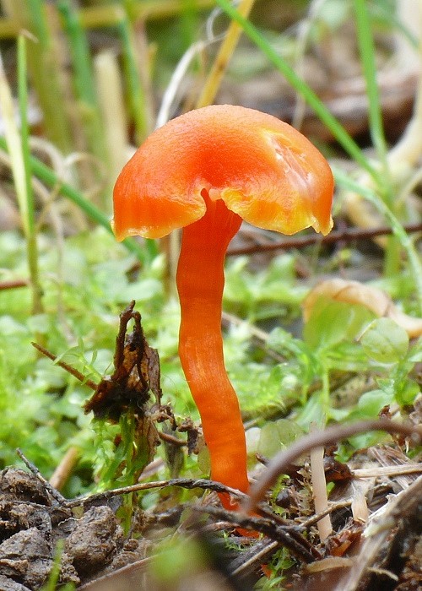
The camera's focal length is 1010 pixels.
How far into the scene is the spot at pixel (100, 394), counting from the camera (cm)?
Around 13.1 cm
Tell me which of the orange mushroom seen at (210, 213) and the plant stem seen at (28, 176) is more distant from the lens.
The plant stem
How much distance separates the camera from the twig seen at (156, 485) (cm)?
Around 12.5 cm
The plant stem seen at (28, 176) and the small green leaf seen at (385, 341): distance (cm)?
Around 6.6 cm
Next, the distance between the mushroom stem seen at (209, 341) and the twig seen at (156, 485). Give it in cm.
Around 1.9 cm
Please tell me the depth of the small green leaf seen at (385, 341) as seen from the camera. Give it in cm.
Around 14.1 cm
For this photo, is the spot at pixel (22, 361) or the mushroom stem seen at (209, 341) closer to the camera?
The mushroom stem seen at (209, 341)
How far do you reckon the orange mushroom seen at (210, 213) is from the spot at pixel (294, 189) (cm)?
Around 1.2 cm
